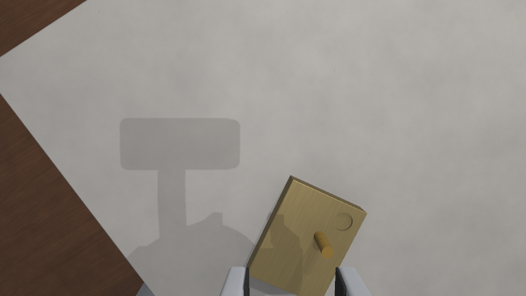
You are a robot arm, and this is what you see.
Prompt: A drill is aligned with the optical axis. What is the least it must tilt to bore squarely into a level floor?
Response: roughly 8 degrees

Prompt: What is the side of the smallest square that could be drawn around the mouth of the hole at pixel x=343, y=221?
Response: roughly 2 cm

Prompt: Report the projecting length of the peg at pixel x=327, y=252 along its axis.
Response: roughly 3 cm

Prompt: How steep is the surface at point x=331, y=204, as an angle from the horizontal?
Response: roughly 0 degrees

